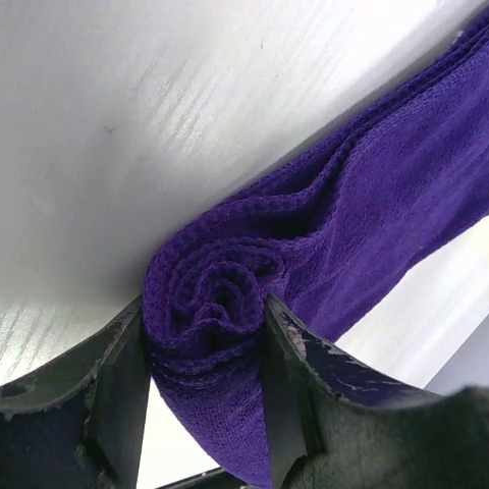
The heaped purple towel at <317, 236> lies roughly 4.9 centimeters from the fingertips.
